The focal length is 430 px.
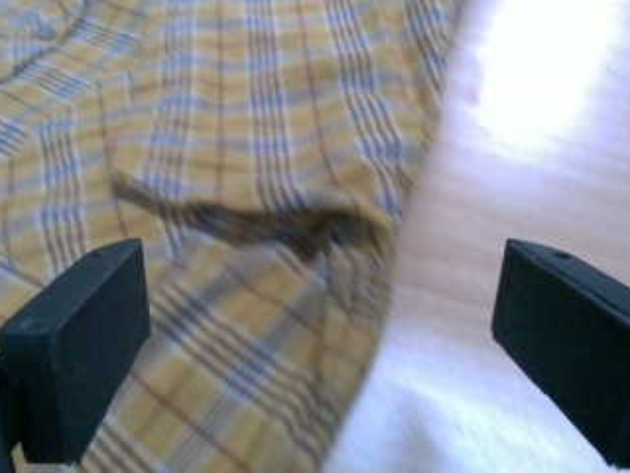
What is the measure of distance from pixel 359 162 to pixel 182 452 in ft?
0.377

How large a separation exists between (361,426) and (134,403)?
0.242ft

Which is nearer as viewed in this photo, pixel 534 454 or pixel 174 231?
pixel 534 454

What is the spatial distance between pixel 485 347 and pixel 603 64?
183mm

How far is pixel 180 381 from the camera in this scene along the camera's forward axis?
0.448ft

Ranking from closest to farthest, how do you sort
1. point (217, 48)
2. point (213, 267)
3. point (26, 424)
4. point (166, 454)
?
point (26, 424) → point (166, 454) → point (213, 267) → point (217, 48)

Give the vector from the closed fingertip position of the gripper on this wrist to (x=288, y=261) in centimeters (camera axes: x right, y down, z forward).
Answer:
(-1.0, 0.3, 4.7)

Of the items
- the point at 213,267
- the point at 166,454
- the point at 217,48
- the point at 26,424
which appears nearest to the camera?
the point at 26,424

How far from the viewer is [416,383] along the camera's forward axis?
148 millimetres

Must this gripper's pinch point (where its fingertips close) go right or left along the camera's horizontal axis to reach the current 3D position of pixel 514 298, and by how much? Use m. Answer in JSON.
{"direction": "right", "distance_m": 0.041}

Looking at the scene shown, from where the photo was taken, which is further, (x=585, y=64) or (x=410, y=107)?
(x=585, y=64)

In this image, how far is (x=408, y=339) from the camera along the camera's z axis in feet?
0.510

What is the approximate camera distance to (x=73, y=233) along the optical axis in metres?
0.170

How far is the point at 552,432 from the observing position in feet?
0.459

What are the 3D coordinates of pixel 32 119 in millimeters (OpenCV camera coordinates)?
(-144, -60, 207)

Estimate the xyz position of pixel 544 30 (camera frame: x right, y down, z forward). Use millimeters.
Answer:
(133, -120, 259)

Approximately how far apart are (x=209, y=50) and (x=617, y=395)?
0.764ft

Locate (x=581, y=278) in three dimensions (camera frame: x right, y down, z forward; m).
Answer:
(0.046, 0.007, 0.078)

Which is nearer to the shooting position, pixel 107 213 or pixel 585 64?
pixel 107 213

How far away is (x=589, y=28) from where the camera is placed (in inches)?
10.19

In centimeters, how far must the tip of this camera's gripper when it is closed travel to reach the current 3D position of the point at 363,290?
4.2

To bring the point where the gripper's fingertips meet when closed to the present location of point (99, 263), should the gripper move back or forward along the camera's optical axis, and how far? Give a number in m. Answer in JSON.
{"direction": "back", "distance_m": 0.033}

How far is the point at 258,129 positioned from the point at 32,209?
0.352 ft

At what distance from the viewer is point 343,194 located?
152mm

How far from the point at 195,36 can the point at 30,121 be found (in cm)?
10.0

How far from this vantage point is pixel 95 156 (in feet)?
0.631

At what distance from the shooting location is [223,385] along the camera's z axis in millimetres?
138
